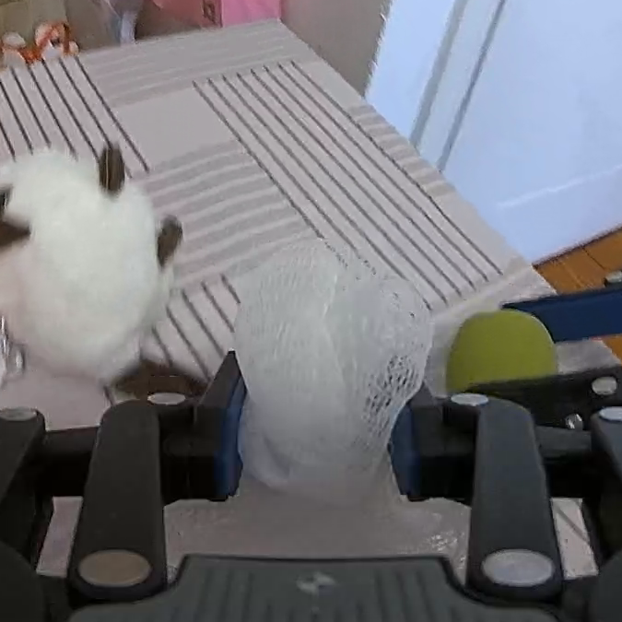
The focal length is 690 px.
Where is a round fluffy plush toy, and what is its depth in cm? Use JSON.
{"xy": [69, 244], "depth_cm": 22.2}
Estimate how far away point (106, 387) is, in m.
0.25
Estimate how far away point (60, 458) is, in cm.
9.2
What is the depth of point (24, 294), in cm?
22.0
